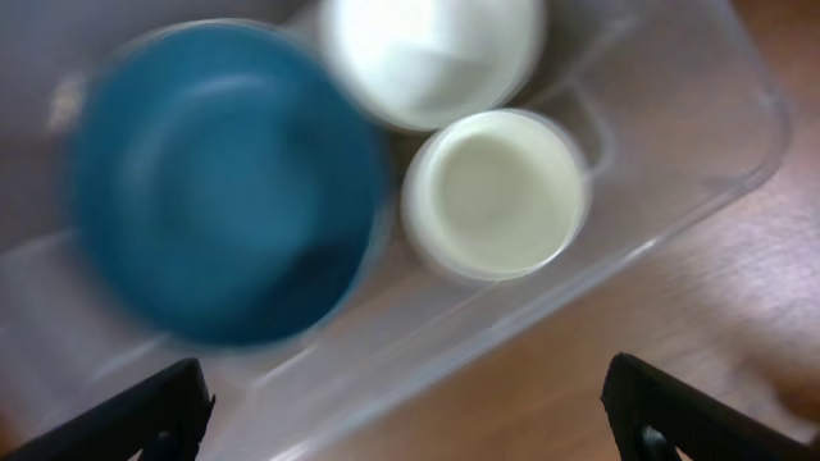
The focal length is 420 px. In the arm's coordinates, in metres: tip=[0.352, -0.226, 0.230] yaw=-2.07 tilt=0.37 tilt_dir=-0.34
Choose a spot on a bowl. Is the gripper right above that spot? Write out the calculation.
Bowl: pixel (228, 178)
Going straight down, the gripper lands at: (428, 246)
Gap right in the picture ~ -0.147 m
Gap up in the picture ~ 0.052 m
Picture right, in the arm's axes = (cos(yaw), sin(yaw)) = (cos(-2.07), sin(-2.07)) = (-0.479, -0.878)
Picture up, in the arm's axes = (-sin(yaw), cos(yaw)) = (0.878, -0.479)
Move = gap right * picture right + gap up * picture up = -0.147 * (-0.479, -0.878) + 0.052 * (0.878, -0.479) = (0.116, 0.104) m
Target = tip + move = (0.352, -0.226) + (0.116, 0.104) = (0.468, -0.122) m
Length of the move = sqrt(0.116**2 + 0.104**2) = 0.156 m
Lined up (within 0.02 m)? 0.156 >= 0.02, so no
